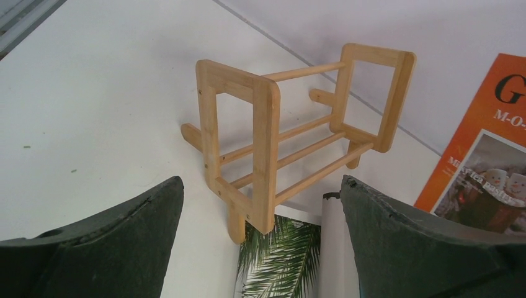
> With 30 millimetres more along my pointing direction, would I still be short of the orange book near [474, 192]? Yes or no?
Yes
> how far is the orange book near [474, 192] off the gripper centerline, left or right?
Right by 250 millimetres
